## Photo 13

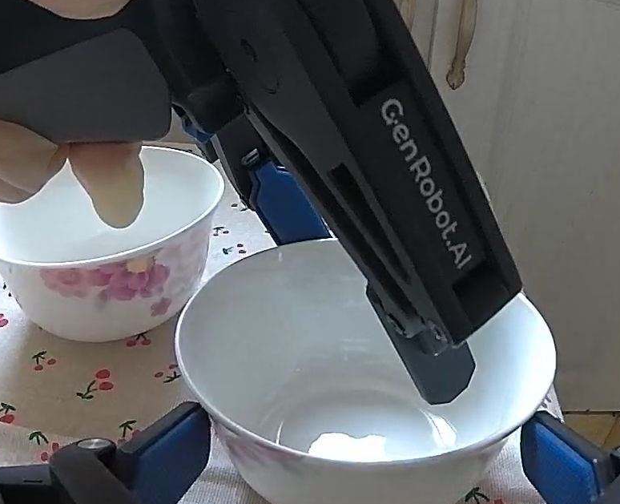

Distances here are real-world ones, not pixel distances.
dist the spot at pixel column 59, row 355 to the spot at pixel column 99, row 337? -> 2.3 cm
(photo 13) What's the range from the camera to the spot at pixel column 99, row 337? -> 23.1 cm
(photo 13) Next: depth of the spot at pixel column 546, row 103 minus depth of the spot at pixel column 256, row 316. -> 41.7 cm
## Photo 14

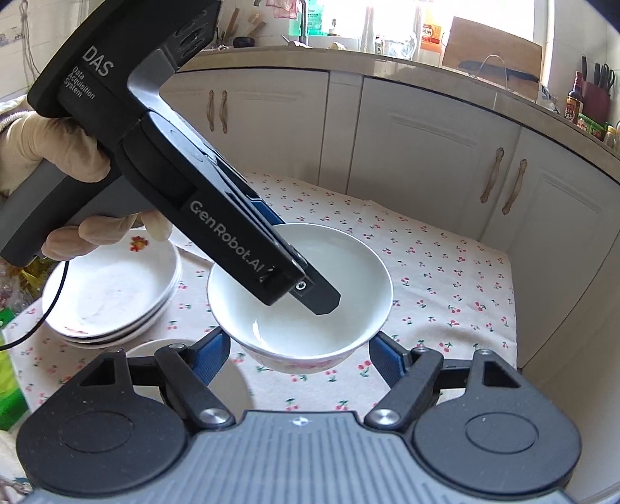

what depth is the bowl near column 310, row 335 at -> 16.7 cm
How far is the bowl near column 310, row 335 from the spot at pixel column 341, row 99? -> 64.4 cm
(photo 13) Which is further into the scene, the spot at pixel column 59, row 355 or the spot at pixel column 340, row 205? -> The spot at pixel column 59, row 355
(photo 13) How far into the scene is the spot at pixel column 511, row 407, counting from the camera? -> 14.1 cm
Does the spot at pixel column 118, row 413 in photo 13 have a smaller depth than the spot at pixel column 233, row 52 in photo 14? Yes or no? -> Yes
